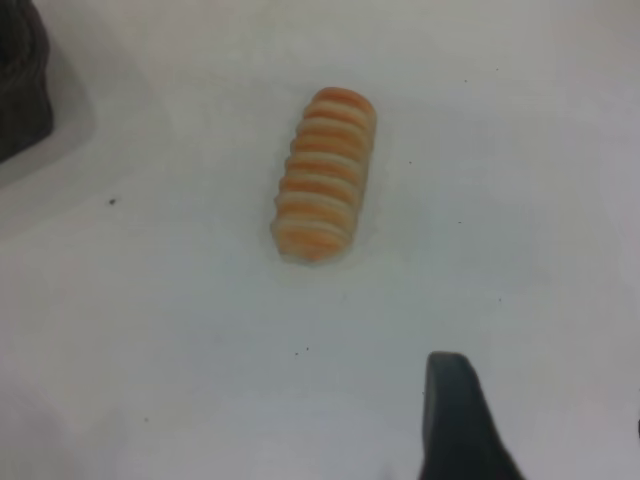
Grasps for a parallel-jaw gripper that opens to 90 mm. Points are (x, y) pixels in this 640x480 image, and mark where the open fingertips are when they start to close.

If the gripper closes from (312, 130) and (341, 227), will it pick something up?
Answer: No

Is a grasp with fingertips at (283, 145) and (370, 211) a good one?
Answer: Yes

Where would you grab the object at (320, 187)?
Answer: [[273, 167], [378, 189]]

